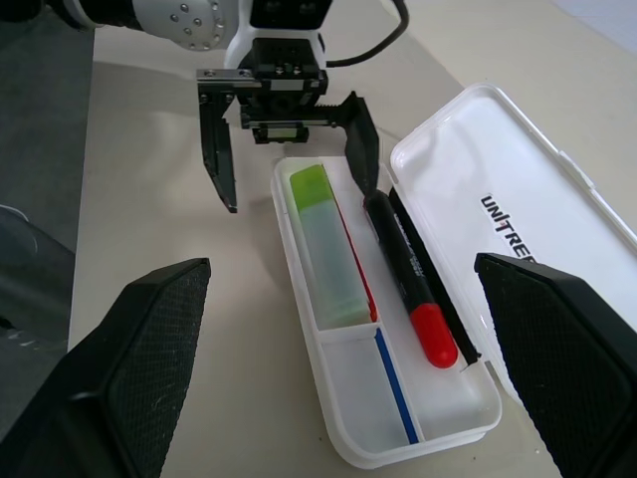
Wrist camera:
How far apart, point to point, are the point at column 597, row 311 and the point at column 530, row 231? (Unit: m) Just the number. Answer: 0.19
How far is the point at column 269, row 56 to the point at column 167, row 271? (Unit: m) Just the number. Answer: 0.19
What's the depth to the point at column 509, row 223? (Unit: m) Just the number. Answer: 0.24
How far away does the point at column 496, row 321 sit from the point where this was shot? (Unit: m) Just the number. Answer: 0.09
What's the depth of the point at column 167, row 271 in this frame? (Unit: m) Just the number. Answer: 0.08
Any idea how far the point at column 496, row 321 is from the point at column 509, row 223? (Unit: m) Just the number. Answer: 0.17
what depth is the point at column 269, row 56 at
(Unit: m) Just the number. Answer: 0.24
